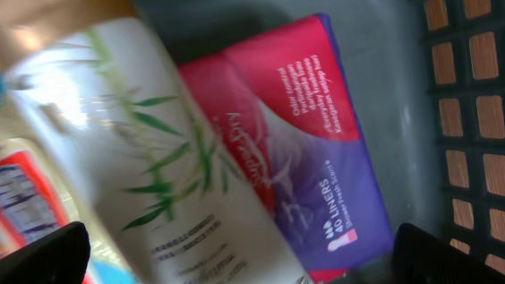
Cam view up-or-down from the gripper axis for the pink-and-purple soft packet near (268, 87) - Up.
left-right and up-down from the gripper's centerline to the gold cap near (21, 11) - Left by 5.7 cm, up by 6.9 cm.
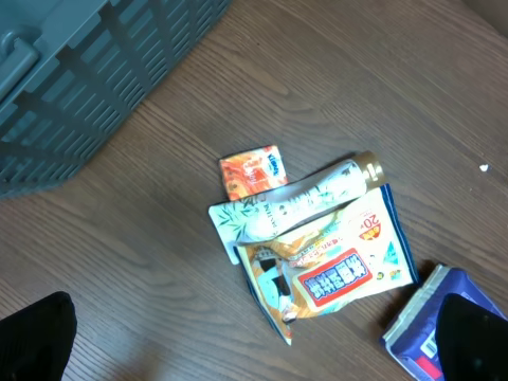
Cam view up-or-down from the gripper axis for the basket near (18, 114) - Up.
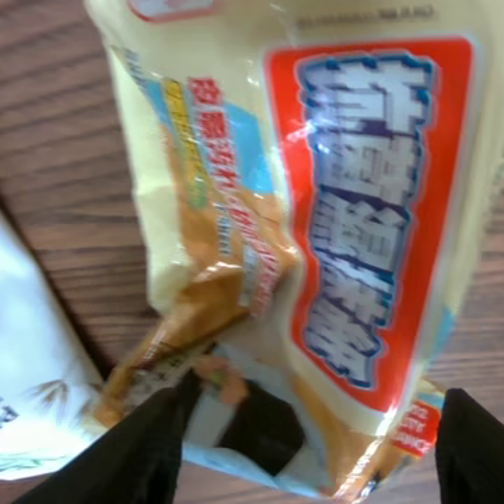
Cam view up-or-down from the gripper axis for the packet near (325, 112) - Up.
